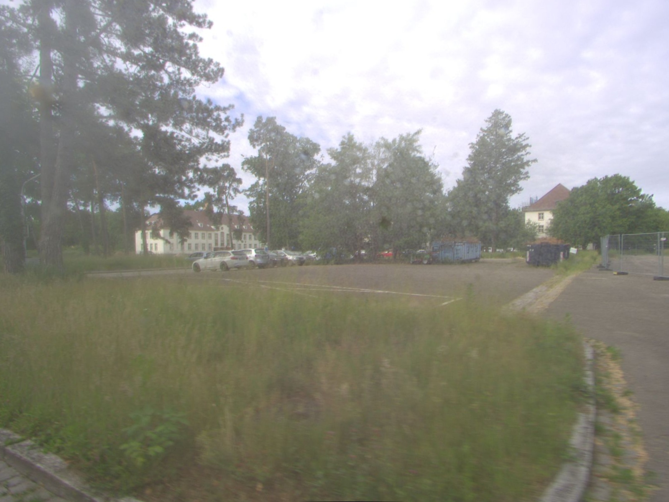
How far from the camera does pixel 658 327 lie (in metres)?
7.38

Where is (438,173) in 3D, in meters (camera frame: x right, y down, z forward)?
(8.39, -6.01, 32.82)

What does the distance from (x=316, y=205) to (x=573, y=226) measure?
50.6 meters

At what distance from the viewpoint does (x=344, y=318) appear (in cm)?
538

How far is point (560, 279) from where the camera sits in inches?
758

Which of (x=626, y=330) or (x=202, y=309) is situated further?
(x=626, y=330)

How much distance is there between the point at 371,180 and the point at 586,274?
1968cm

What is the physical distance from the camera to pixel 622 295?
475 inches

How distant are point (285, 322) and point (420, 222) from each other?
25851mm

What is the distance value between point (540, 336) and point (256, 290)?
13.4 ft

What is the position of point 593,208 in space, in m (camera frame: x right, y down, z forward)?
(44.49, -7.10, 68.70)

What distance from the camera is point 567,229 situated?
7149cm

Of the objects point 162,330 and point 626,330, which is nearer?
point 162,330

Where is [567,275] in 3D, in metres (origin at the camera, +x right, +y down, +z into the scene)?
(12.43, 1.27, 21.41)

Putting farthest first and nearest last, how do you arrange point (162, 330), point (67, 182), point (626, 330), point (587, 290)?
point (67, 182) > point (587, 290) > point (626, 330) > point (162, 330)

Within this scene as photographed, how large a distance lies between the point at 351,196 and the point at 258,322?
31970mm

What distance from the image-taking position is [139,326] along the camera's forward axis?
477cm

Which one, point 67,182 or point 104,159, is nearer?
point 67,182

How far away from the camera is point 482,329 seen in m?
5.63

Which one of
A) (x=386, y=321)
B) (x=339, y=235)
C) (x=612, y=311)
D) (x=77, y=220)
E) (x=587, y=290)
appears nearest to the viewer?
(x=386, y=321)

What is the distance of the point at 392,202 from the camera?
1442 inches

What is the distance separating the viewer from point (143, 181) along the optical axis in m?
21.4

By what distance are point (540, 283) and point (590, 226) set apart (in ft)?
191
